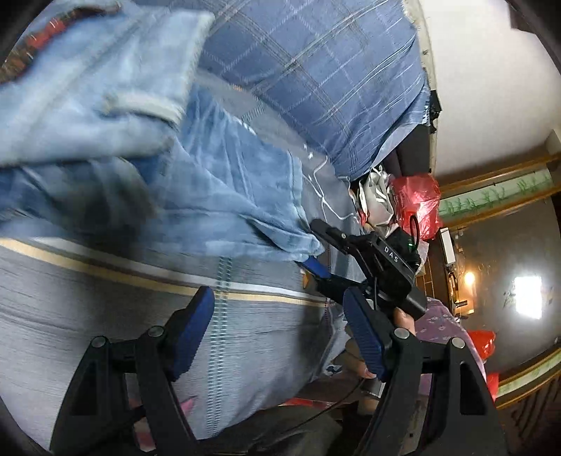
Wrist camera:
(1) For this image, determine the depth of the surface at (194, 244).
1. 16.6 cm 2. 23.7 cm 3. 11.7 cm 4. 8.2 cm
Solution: 1. 16.6 cm
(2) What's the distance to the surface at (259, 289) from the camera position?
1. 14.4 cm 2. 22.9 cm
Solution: 2. 22.9 cm
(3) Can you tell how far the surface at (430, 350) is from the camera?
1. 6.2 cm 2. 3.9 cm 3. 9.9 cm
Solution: 1. 6.2 cm
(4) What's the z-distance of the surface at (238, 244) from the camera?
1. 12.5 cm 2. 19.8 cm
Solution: 2. 19.8 cm
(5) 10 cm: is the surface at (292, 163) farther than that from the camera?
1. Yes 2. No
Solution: 1. Yes
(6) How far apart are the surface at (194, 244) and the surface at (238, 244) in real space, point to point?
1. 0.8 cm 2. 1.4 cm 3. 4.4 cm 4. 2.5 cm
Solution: 3. 4.4 cm
